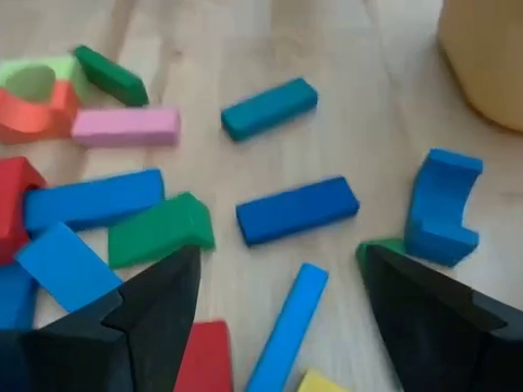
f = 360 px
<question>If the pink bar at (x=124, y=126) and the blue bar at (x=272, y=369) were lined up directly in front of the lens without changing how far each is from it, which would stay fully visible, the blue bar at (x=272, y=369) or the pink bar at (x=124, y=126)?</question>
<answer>The blue bar.</answer>
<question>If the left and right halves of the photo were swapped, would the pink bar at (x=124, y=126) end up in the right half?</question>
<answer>Yes.</answer>
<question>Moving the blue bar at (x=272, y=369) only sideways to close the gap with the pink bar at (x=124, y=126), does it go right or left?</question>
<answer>Left.</answer>
